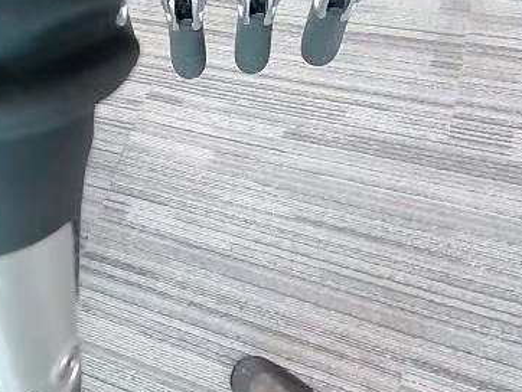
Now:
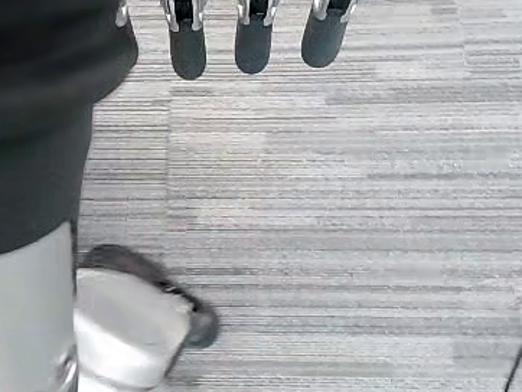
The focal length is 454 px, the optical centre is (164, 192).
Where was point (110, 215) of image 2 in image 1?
hidden
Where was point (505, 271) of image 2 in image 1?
[399, 352]
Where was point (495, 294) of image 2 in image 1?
[378, 371]
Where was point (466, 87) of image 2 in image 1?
[437, 151]
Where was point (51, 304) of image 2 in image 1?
on the gripper
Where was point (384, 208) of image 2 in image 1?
[296, 253]
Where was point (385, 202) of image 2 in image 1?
[300, 248]
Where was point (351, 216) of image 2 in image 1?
[260, 252]
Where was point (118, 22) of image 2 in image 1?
on the gripper
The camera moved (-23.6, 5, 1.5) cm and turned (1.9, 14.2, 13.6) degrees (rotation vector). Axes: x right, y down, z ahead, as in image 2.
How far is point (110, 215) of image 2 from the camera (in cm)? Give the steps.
Same point in image 1: hidden, so can't triangulate
Estimated depth ≈ 57.7 cm
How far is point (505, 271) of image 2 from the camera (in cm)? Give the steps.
Same point in image 1: (399, 352)
Lens distortion: small
Corrected for the turn = (399, 352) rotated by (-1.9, -14.2, -13.6) degrees = (301, 310)
Disparity in x = 301 - 505 = -204 px
Pixels from centre = 301 - 164 = 137 px
Depth = (focal length · move right - pixels from centre · move ahead) / disparity = (454 · (-23.6) - 137 · 1.5) / (-204) = (-10714.4 - 205.5) / (-204) = -10919.9 / (-204) = 53.5 cm
